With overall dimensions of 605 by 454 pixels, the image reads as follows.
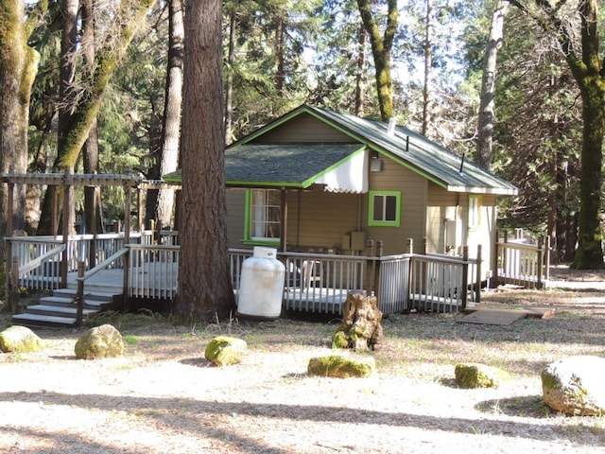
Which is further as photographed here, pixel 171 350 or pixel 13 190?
pixel 13 190

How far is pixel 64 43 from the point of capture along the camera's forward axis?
21.5 m

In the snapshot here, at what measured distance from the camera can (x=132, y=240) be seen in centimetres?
1925

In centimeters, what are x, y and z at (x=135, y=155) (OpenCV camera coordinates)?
(-820, -351, 3828)

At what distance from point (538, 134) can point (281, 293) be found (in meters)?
19.7

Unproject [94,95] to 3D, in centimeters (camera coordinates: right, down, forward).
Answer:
(-545, -345, 2038)

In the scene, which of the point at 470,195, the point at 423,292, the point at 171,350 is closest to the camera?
the point at 171,350

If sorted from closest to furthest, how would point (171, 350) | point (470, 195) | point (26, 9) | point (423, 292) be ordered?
point (171, 350)
point (423, 292)
point (470, 195)
point (26, 9)

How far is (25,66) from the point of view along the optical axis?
1845cm

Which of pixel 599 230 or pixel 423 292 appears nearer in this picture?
pixel 423 292

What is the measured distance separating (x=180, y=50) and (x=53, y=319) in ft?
33.2

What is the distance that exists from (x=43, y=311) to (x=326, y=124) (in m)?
7.94

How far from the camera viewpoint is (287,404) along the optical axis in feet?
25.1

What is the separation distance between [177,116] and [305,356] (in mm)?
13173

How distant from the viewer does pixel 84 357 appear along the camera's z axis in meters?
10.4

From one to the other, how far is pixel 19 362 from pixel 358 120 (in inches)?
489

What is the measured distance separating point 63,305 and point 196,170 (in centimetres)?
423

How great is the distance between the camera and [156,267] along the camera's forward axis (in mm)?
16484

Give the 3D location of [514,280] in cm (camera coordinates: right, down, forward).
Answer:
(547, 138, 2008)

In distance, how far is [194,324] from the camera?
43.1ft

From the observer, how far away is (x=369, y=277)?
13852mm

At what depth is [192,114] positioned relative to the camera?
43.2ft
